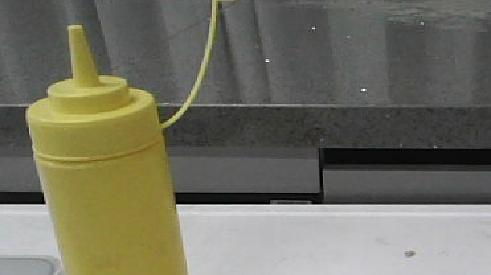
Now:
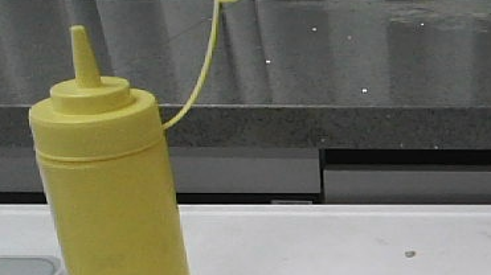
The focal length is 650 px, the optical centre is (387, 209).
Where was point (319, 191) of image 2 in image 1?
[318, 190]
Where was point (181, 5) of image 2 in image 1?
[180, 5]
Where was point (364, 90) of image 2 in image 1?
[363, 89]
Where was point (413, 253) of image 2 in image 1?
[413, 253]
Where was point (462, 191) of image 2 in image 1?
[461, 190]
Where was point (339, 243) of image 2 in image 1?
[338, 243]
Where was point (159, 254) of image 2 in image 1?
[158, 254]
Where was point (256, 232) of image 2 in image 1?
[255, 231]
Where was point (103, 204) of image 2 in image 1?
[102, 203]
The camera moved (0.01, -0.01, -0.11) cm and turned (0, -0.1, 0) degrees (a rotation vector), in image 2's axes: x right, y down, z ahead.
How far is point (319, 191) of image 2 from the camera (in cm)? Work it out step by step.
Match in image 1: (318, 190)
Lens distortion: small
Without the rotation = (318, 190) rotated by (0, 0.1, 0) degrees = (319, 190)
Parallax in y = 190 - 191 = -1 px, too small to triangulate
Depth by eye ≈ 61.1 cm
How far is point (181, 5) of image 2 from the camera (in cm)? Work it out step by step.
Match in image 1: (180, 5)
Lens distortion: small
Without the rotation = (180, 5) rotated by (0, 0.1, 0) degrees = (181, 5)
Parallax in x = 181 - 181 = 0 px, too small to triangulate
Depth by eye ≈ 104.4 cm
